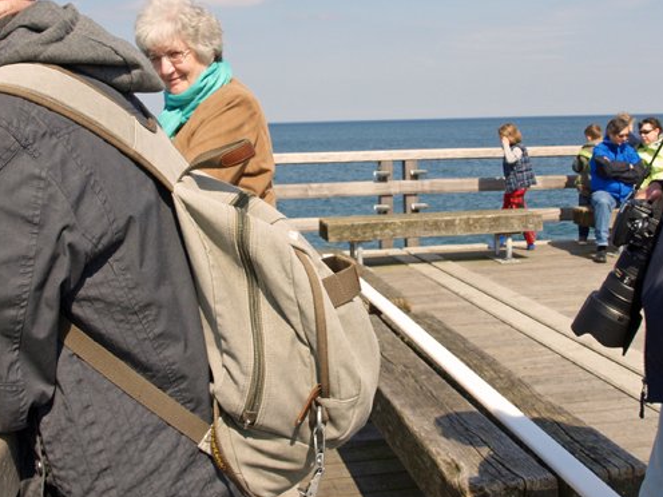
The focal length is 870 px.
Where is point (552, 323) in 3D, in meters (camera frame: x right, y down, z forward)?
(1.59, 0.54, 6.29)

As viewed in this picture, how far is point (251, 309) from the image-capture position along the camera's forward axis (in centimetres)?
146

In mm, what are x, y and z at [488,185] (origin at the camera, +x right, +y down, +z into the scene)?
(1851, -750, 10195)

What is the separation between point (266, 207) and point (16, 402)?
1.82ft

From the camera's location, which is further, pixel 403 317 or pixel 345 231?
pixel 345 231

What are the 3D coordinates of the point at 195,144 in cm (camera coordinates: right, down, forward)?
(-47, -36, 301)

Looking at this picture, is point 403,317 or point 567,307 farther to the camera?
point 567,307

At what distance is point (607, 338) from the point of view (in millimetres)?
2313

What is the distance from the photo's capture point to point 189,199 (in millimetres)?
1424

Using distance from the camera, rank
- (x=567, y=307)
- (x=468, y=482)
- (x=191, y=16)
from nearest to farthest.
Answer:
(x=468, y=482) → (x=191, y=16) → (x=567, y=307)

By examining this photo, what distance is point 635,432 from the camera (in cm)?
428

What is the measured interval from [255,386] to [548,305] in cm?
579

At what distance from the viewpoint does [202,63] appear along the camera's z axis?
322 cm

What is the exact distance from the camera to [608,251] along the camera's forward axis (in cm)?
927

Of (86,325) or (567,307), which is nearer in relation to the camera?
(86,325)

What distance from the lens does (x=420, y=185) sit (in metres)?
9.78

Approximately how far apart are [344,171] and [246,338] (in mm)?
68889

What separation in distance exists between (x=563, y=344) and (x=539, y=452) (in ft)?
10.5

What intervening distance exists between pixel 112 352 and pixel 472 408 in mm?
2089

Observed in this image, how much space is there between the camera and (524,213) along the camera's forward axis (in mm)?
8640

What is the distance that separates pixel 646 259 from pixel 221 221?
50.1 inches

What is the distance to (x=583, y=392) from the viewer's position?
4883 mm

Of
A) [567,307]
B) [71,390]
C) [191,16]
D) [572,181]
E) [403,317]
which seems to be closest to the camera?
[71,390]
